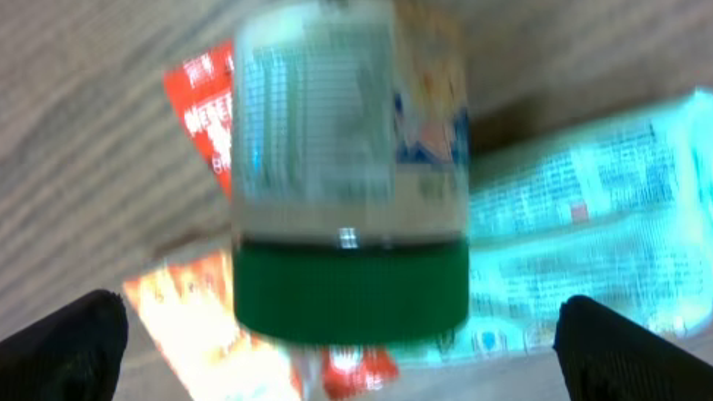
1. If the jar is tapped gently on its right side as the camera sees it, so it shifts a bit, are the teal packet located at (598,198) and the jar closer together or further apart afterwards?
further apart
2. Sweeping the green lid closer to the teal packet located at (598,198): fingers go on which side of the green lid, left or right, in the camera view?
left
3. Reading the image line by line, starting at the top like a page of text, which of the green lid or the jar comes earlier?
the jar
